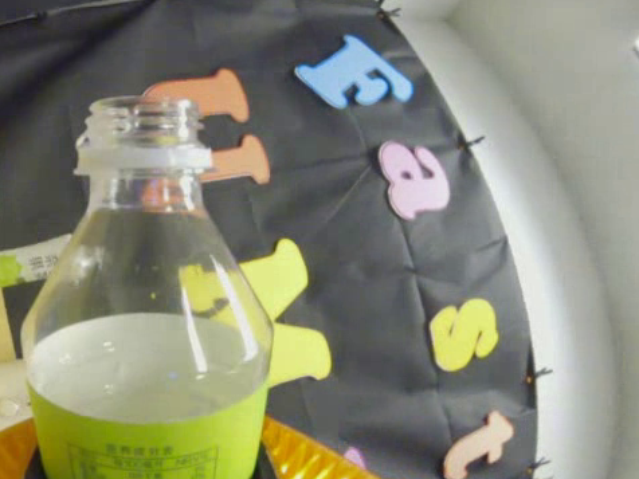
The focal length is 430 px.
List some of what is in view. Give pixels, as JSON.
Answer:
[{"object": "clear plastic bottle", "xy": [149, 354]}]

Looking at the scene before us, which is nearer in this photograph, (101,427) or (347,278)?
(101,427)

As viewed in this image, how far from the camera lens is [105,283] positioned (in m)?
0.090

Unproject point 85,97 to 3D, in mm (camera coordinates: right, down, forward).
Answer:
(-485, -368, 795)

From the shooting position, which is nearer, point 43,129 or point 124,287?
point 124,287

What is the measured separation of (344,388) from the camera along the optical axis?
918 millimetres

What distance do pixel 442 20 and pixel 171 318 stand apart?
2407mm

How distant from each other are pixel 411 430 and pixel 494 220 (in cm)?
74.3

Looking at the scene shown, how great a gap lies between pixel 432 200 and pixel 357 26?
27.73 inches

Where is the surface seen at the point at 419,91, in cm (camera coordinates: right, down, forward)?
(36.6, -53.3, 132.4)

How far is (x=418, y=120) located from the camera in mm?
1271

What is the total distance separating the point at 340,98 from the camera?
3.741 ft

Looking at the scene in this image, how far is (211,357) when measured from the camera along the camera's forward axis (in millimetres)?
93

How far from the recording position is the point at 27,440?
3.86 inches

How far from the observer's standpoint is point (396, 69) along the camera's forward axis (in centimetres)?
130.7

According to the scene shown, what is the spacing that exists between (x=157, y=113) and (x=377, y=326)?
95.2 centimetres

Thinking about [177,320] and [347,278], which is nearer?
[177,320]

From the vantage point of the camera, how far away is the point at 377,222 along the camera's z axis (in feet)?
3.526
